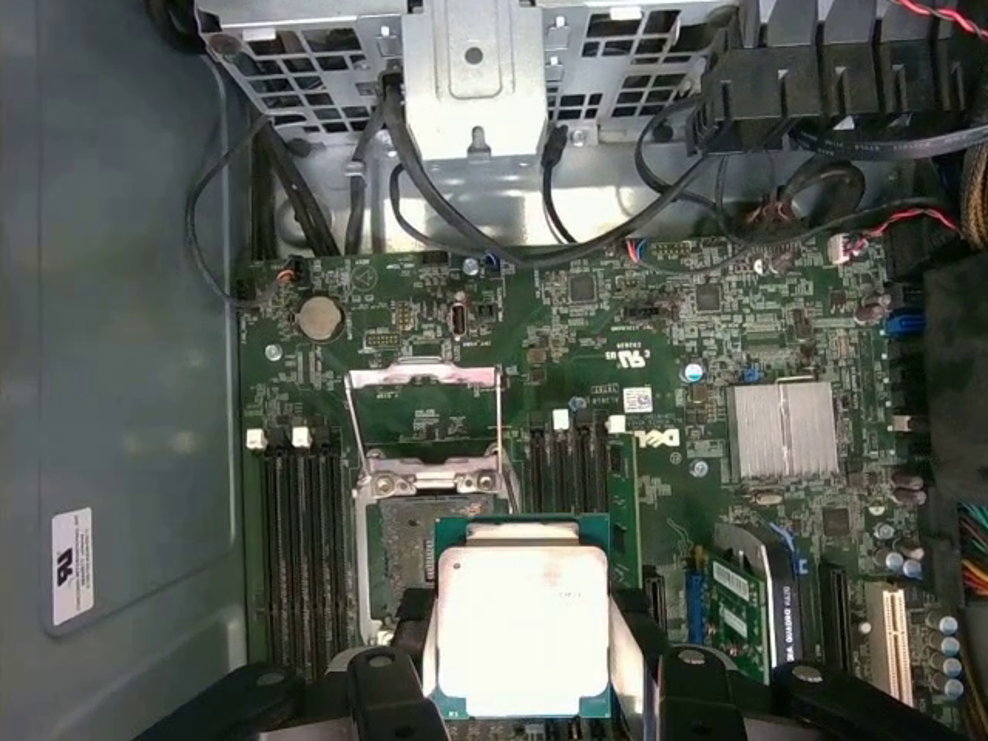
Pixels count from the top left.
Q: what is distance between the motherboard at (695,405) and the silver heatsink at (783,436)
No need to be exact. Spell it out.
A: Four centimetres
Q: will need to grip the silver heatsink, how wide is it
No need to be exact. Spell it out.
A: Five centimetres
